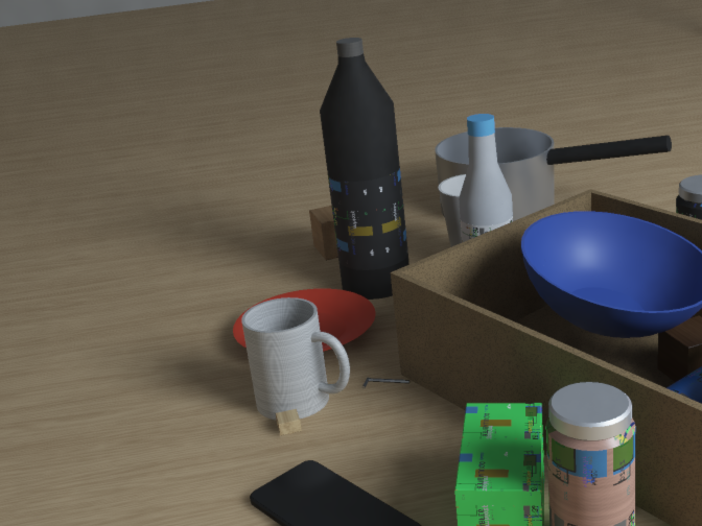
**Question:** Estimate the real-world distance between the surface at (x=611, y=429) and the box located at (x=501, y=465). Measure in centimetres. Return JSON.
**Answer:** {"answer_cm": 11.0}

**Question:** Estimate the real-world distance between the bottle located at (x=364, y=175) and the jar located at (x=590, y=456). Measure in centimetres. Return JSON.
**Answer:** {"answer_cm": 55.5}

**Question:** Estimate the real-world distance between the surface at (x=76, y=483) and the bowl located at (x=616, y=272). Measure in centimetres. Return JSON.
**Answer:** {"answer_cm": 58.8}

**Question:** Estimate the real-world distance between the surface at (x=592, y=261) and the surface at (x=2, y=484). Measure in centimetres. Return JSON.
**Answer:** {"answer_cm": 63.7}

